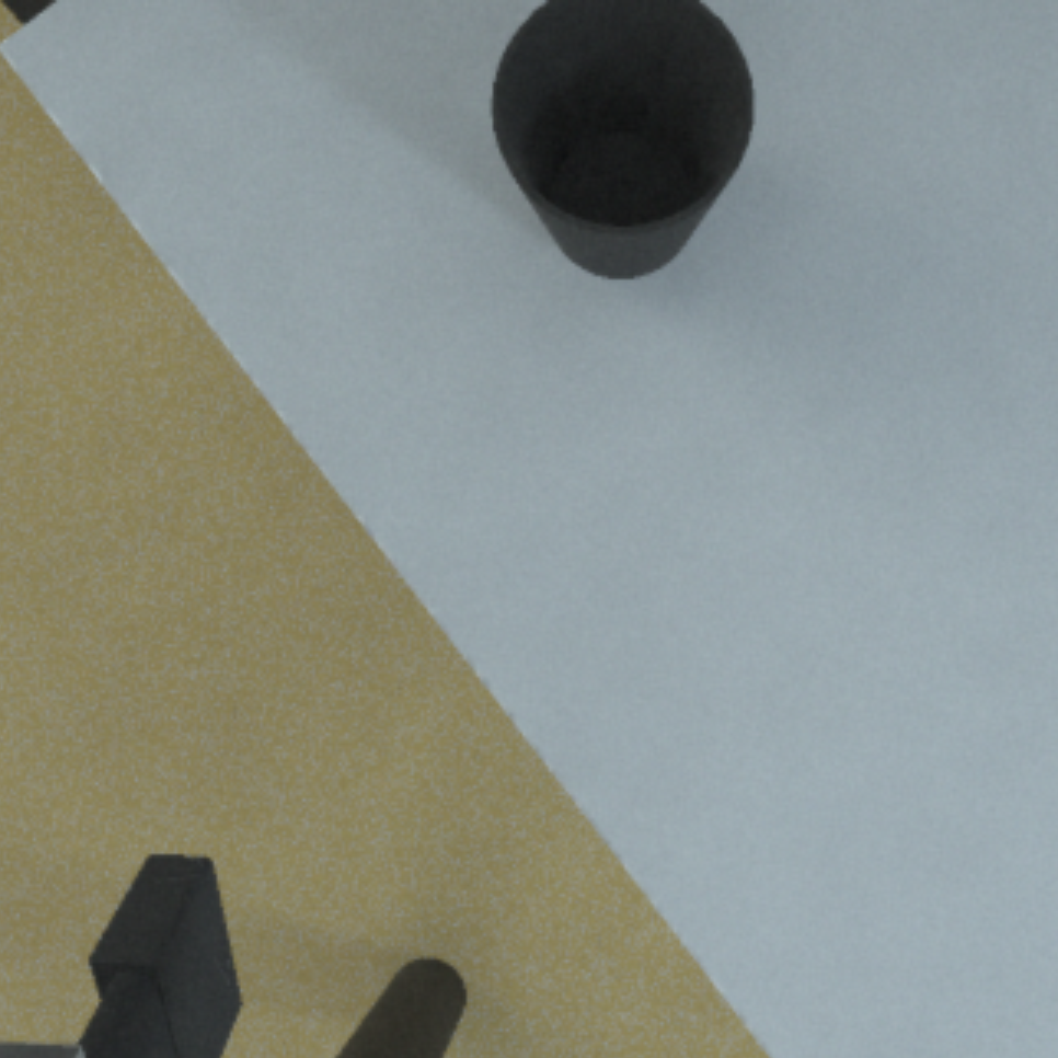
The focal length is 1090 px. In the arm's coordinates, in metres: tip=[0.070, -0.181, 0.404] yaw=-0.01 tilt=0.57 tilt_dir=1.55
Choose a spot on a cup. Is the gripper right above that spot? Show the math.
Cup: at (622, 126)
Going straight down, the gripper lands at: (636, 747)
Offset right in the picture ~ -0.016 m
Offset up in the picture ~ 0.254 m
Picture right, in the arm's axes = (cos(yaw), sin(yaw)) = (cos(-0.01), sin(-0.01)) = (1.000, -0.010)
Picture up, in the arm's axes = (-sin(yaw), cos(yaw)) = (0.010, 1.000)
Move = offset right * picture right + offset up * picture up = -0.016 * (1.000, -0.010) + 0.254 * (0.010, 1.000) = (-0.013, 0.254) m
Goal = tip + move = (0.070, -0.181) + (-0.013, 0.254) = (0.057, 0.073) m
Distance to move = sqrt((-0.013)**2 + 0.254**2) = 0.254 m
Lined up (within 0.02 m)? 0.254 >= 0.02, so no
